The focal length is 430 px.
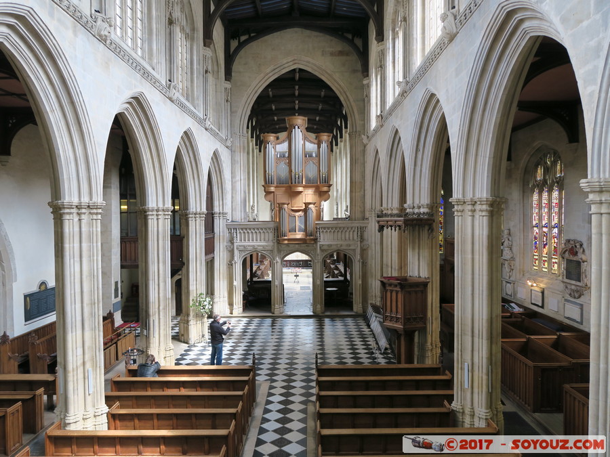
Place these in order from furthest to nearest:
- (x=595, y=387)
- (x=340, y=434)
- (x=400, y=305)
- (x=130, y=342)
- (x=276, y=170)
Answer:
(x=276, y=170), (x=130, y=342), (x=400, y=305), (x=340, y=434), (x=595, y=387)

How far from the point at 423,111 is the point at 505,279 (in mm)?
9040

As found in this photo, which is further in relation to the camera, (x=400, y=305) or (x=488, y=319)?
(x=400, y=305)

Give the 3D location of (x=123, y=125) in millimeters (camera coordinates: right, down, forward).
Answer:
(-4329, -2460, 10164)

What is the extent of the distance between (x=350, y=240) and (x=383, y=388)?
1094cm

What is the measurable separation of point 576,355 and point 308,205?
13182mm

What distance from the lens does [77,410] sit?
7.04m

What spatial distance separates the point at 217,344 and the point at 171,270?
6796 mm

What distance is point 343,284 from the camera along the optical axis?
21.7 m

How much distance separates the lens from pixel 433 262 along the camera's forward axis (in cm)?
1145

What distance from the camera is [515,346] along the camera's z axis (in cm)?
1052

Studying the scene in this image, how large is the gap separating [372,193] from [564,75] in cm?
946

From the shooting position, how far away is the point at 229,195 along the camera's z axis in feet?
64.0

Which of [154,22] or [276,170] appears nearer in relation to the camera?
[154,22]

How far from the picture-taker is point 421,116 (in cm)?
1027

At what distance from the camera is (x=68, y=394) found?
7.00 metres

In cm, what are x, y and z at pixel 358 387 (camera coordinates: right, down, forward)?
(108, 323, 862)

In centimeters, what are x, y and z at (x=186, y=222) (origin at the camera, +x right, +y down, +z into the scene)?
(-403, -21, 1451)

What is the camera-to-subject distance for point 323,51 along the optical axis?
19531 millimetres

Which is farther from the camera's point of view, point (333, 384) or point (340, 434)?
point (333, 384)

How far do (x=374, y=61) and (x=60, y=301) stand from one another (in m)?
14.7

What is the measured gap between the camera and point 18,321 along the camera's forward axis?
37.2 ft

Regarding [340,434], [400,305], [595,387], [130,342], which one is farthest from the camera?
[130,342]
